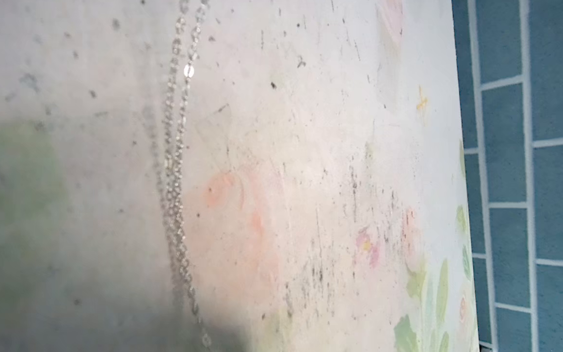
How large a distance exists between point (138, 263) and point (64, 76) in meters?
0.04

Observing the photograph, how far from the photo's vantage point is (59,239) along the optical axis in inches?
2.35

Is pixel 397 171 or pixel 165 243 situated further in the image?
pixel 397 171

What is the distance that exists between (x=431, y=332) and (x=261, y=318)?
7.73 inches

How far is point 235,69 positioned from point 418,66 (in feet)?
0.57

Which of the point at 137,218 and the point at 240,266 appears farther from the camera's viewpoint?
the point at 240,266

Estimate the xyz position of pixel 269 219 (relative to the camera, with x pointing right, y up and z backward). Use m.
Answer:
(-0.005, -0.014, -0.108)

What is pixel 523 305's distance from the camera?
39.9cm

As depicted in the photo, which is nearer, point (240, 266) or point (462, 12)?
point (240, 266)

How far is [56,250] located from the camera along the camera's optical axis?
0.06 meters

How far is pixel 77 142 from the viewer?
64 mm

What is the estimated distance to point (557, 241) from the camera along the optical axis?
0.36 meters

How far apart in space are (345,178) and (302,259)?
4.5 centimetres

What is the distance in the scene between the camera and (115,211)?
0.224ft

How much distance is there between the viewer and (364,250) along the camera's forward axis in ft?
0.53

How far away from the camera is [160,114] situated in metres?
0.08

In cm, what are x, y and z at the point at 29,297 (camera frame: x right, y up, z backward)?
(-4.6, -2.1, -5.5)

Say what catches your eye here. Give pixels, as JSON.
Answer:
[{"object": "necklace", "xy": [176, 195]}]
